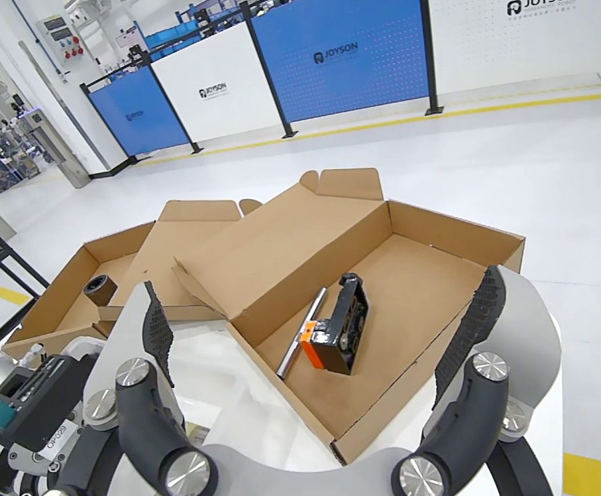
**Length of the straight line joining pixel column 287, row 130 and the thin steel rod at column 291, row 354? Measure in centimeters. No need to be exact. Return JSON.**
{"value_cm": 303}

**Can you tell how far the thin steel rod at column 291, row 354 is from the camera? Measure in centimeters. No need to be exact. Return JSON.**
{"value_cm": 41}

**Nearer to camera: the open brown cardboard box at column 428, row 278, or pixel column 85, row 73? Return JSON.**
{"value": "open brown cardboard box at column 428, row 278"}

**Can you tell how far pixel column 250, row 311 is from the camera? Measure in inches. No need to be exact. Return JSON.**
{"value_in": 17}

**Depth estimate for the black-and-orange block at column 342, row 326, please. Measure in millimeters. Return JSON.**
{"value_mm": 355}

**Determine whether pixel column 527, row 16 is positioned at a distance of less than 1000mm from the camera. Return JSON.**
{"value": false}

